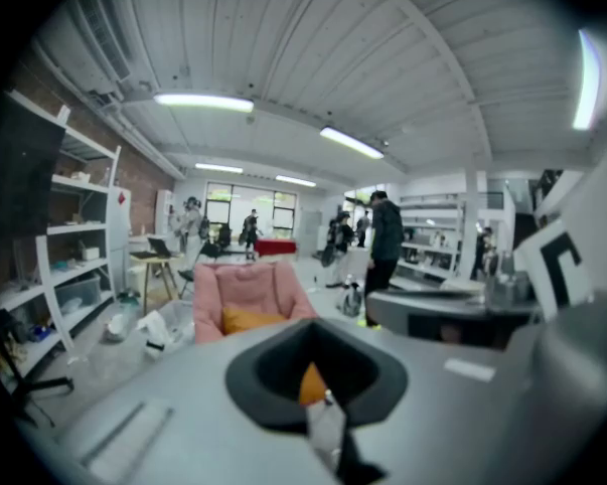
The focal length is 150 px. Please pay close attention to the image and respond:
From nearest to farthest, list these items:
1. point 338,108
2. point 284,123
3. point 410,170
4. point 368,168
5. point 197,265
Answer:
point 197,265 → point 338,108 → point 284,123 → point 410,170 → point 368,168

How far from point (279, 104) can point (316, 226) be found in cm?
451.8

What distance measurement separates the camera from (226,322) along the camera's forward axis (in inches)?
24.84

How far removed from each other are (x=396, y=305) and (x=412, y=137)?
3.127 m

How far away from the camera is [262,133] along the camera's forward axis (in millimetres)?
2496

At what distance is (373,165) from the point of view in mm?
3304

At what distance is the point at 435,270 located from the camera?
232.3cm

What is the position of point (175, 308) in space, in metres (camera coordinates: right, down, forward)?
(-1.351, 0.688, 1.259)

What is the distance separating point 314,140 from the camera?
2.650 meters

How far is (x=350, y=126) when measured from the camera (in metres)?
2.058

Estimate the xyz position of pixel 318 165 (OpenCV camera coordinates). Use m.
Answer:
(0.399, -2.100, 3.855)

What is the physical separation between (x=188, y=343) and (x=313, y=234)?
5.267m

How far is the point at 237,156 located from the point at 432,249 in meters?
4.577

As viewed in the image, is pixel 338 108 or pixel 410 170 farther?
pixel 410 170

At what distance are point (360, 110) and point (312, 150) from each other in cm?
154.3

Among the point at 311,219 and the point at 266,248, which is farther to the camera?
the point at 311,219

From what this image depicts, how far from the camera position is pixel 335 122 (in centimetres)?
202.5

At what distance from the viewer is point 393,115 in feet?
5.159

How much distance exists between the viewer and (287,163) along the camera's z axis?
12.265 feet

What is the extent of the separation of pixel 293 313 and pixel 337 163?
12.386 ft

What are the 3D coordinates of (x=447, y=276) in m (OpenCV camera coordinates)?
(2.441, 0.572, 1.942)

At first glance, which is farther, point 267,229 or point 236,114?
point 267,229

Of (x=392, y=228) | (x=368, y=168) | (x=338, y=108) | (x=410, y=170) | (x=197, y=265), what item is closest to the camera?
(x=197, y=265)
